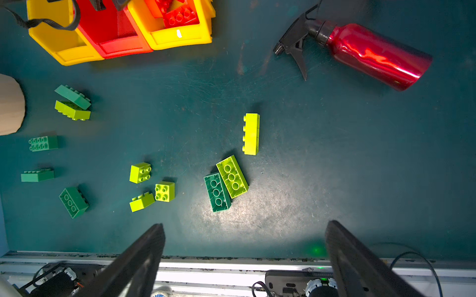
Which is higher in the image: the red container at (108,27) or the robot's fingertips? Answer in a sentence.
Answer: In the image, the red container at (108,27) appears higher than the robot's fingertips.
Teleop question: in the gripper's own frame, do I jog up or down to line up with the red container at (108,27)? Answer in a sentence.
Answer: To aim directly at the red container at (108,27), the end effector must shift, in its own frame, up.
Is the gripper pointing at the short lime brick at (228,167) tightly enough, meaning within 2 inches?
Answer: No
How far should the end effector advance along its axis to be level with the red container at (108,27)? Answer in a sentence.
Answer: Along where the gripper points, the separation between its tips and the red container at (108,27) is 13.2 inches.
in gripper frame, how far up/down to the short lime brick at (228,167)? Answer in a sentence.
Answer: The gripper's vertical error to the short lime brick at (228,167), expressed in its own frame, is 3.7 inches down.
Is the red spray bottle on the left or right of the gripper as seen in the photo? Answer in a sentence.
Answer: Horizontally, the red spray bottle is offset from the gripper to the right.
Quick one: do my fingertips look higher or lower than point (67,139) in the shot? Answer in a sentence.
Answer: In the shot, the fingertips appear lower than point (67,139).
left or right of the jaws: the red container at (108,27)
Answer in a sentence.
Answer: Compared with the jaws, the red container at (108,27) is off to the left.
